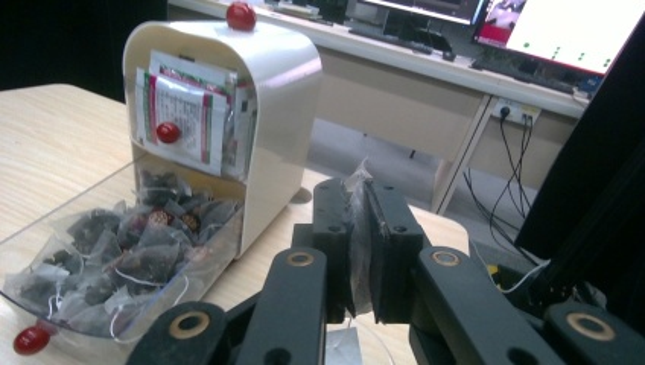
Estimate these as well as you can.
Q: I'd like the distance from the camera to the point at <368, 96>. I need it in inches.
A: Maybe 62.0 in.
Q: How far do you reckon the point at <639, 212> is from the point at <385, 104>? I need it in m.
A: Estimated: 0.998 m.
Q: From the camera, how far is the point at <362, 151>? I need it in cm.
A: The depth is 227.9 cm.
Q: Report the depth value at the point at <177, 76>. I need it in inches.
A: It's about 10.7 in away.
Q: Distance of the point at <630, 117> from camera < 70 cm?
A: No.
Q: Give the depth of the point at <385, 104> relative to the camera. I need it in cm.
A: Around 156.6 cm.
